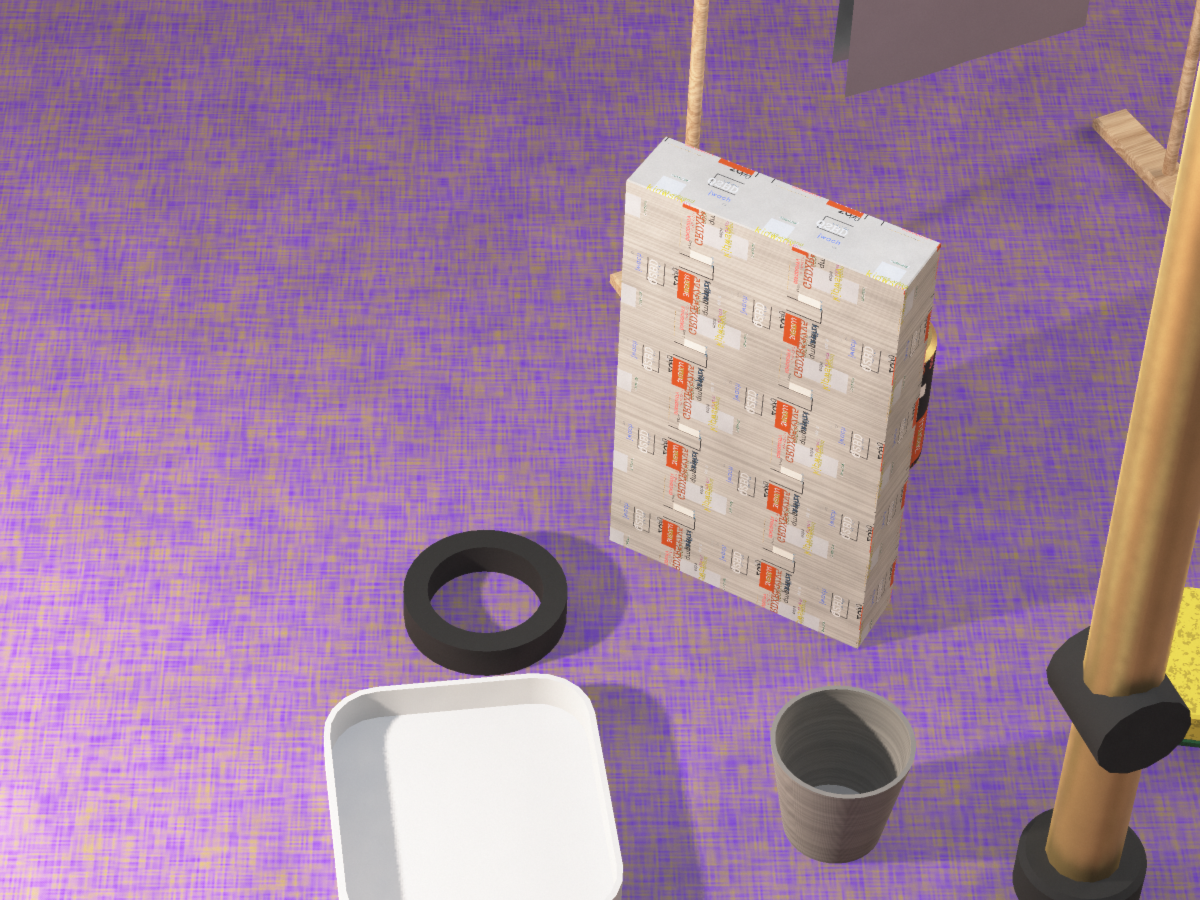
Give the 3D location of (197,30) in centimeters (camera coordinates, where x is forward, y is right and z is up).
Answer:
(251.5, -32.1, 33.4)

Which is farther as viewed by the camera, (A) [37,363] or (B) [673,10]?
(B) [673,10]

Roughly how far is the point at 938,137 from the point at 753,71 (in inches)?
6.32

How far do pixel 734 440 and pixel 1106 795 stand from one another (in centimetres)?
33.8

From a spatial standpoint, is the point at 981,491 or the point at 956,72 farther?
the point at 956,72

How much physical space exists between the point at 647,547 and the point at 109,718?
1.233 ft

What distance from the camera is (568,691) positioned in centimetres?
201.0

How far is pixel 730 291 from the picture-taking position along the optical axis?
1.924m

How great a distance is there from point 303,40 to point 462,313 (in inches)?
13.52

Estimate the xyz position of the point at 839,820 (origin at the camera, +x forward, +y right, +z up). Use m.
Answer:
(1.905, 0.144, -0.223)

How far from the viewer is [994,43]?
7.220 feet

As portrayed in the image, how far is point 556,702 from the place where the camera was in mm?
2024

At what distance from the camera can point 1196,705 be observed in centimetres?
200.8

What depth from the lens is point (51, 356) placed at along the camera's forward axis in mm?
2246

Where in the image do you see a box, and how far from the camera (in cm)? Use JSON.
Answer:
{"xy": [767, 387], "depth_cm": 196.0}

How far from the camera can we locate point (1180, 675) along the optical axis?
202.6cm

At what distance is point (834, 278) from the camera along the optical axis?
1871 mm
